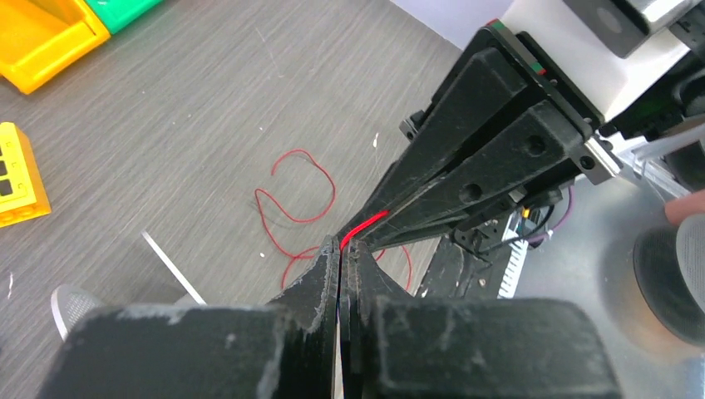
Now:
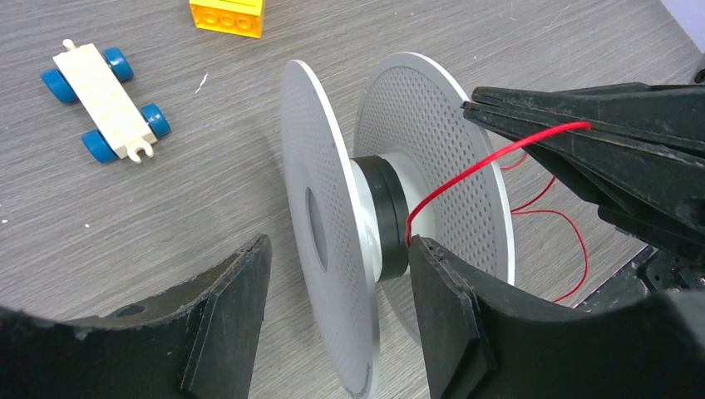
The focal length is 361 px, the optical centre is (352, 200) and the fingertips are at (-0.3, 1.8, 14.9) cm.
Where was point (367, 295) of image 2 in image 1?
out of view
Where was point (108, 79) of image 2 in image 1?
out of view
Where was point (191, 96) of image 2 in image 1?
[5, 304]
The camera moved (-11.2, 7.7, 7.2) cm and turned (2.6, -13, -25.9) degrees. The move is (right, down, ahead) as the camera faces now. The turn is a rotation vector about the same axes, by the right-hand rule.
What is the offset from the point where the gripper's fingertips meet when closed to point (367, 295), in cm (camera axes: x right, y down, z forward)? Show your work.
Match in image 1: out of view, so can't triangulate
Estimated depth ≈ 13.5 cm
Right of the camera = (x - centre x) * depth / focal length = (367 - 352) * 13.5 / 361 = 0.6 cm
Down from the camera = (y - centre y) * depth / focal length = (295 - 200) * 13.5 / 361 = 3.6 cm
Offset = (right, down, depth) - fingertips = (0.6, 3.6, 13.5) - (-0.3, 1.8, 14.9) = (0.9, 1.8, -1.4) cm
Would the fingertips close on that exact spot? yes
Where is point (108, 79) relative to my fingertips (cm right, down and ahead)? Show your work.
Match in image 1: out of view, so can't triangulate
Estimated depth ≈ 29.1 cm
Right of the camera ≈ -20.0 cm
Down from the camera ≈ -9.9 cm
Offset = (right, down, depth) - fingertips = (-20.0, -9.9, 29.1) - (-0.3, 1.8, 14.9) = (-19.7, -11.7, 14.2) cm
Would the fingertips close on that exact spot? no
